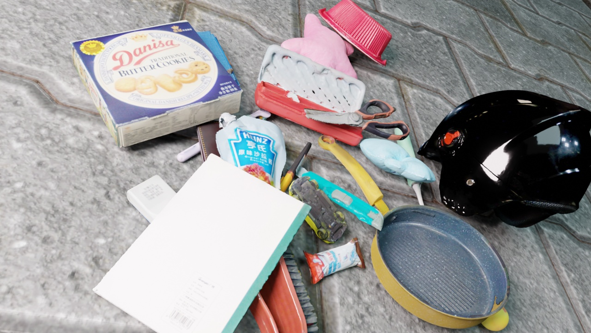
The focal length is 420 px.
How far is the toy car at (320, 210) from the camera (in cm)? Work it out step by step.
Edges: (295, 179), (339, 238)
True size ≈ 10.6 cm
Size in pixels = √((339 - 295)² + (238 - 179)²) = 74 px
Depth = focal length · true size / size in pixels = 420 · 10.6 / 74 = 60.2 cm
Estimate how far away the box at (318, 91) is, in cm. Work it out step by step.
Edges: (255, 91), (362, 136)
True size ≈ 20.7 cm
Size in pixels = √((362 - 255)² + (136 - 91)²) = 116 px
Depth = focal length · true size / size in pixels = 420 · 20.7 / 116 = 74.9 cm
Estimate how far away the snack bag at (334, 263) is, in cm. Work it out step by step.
Edges: (309, 268), (361, 253)
True size ≈ 7.5 cm
Size in pixels = √((361 - 309)² + (268 - 253)²) = 54 px
Depth = focal length · true size / size in pixels = 420 · 7.5 / 54 = 58.3 cm
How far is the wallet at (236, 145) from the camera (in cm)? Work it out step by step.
Edges: (197, 129), (286, 161)
True size ≈ 13.9 cm
Size in pixels = √((286 - 197)² + (161 - 129)²) = 95 px
Depth = focal length · true size / size in pixels = 420 · 13.9 / 95 = 61.5 cm
